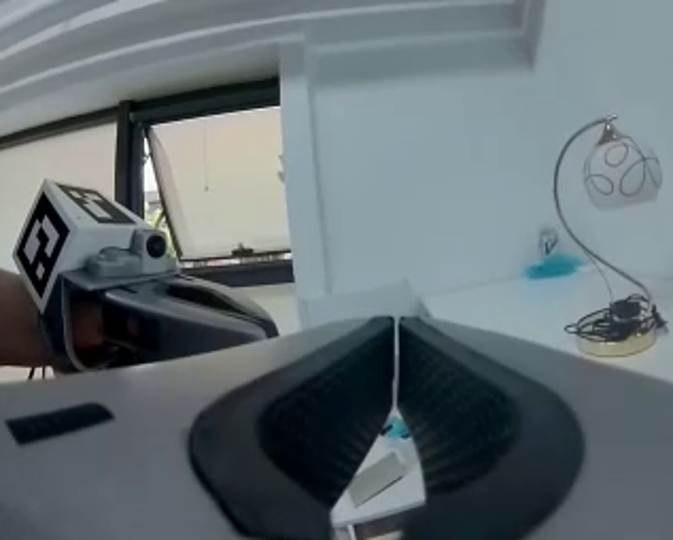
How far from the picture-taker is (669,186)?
0.516 m

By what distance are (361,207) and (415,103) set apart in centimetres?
43.7

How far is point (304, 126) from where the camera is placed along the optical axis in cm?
105.7

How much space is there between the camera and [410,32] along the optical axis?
983 mm

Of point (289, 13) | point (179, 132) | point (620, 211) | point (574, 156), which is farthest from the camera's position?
point (179, 132)

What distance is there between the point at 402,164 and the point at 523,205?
0.487m

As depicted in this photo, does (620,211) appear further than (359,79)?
No

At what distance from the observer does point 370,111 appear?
1.052 m

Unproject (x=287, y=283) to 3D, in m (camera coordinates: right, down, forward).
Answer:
(-0.205, 0.061, 1.400)

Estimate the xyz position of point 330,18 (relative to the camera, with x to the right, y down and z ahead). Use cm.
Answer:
(-6.0, -96.8, 100.4)

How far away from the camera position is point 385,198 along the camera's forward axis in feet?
3.599

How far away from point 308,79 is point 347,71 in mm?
150

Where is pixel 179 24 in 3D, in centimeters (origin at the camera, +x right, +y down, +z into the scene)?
(-72.3, -96.8, 105.2)

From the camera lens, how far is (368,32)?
1.000 m

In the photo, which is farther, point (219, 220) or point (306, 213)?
point (219, 220)

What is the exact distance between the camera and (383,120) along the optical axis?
1.052 metres

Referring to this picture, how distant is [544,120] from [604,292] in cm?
71.5

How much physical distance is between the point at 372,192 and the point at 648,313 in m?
0.875

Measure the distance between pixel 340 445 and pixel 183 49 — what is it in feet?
4.876

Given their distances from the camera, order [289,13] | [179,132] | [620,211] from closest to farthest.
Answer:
[620,211] < [289,13] < [179,132]

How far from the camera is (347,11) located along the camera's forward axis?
99.3 cm

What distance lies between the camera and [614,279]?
75.2cm

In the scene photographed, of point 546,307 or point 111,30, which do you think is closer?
point 546,307
